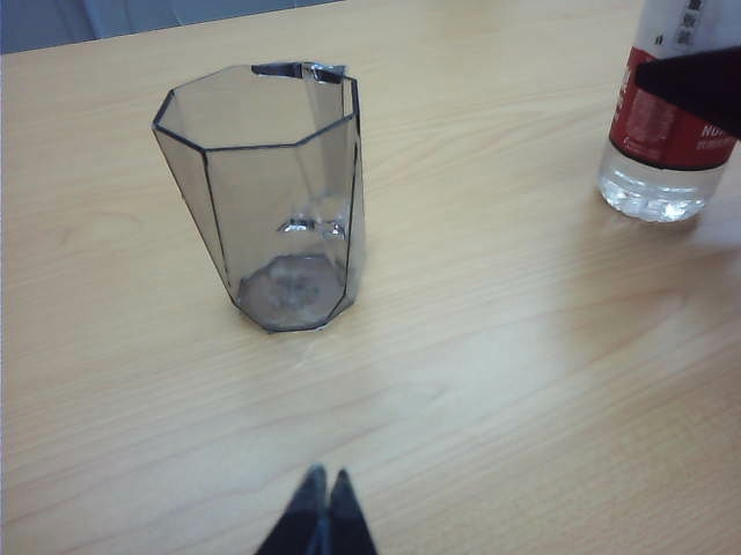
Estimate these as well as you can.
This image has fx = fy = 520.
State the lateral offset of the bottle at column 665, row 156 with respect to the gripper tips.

Right 6.2 inches.

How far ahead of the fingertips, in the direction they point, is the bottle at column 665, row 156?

About 8.3 inches.

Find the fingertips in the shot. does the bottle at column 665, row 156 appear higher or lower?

Higher.

